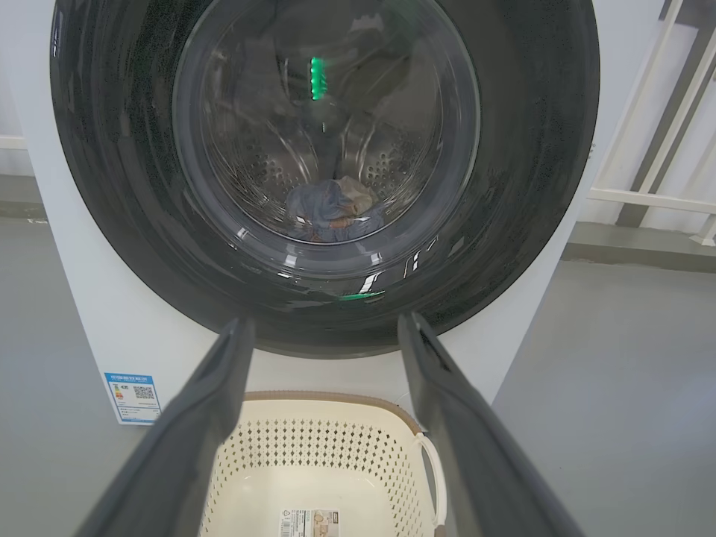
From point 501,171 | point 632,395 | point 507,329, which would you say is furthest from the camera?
point 632,395

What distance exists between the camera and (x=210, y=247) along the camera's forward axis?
379 millimetres

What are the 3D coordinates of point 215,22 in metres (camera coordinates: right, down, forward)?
(-0.122, -0.212, 0.297)

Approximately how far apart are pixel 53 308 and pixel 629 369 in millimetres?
1263

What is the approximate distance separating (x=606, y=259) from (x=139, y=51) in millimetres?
1515

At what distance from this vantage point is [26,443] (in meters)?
0.495

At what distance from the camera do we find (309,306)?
16.06 inches

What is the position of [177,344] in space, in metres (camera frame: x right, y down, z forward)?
(-0.231, 0.098, 0.455)

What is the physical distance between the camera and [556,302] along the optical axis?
105.2 cm

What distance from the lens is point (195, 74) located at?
31.7cm

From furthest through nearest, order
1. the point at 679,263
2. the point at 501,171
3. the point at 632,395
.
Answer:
the point at 679,263 > the point at 632,395 > the point at 501,171

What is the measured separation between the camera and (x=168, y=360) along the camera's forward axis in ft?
1.534

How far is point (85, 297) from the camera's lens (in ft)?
1.336

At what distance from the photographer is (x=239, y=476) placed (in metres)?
0.501

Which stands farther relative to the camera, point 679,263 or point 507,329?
point 679,263

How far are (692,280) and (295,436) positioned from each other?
1.484m

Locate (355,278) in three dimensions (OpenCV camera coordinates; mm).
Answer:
(-3, 12, 423)

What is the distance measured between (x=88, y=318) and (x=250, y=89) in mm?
337

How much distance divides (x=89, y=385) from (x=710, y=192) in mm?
2002

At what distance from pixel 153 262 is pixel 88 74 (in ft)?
0.574

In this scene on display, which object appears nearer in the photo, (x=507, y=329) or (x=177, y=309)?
(x=177, y=309)

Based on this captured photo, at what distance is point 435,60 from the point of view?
327 millimetres
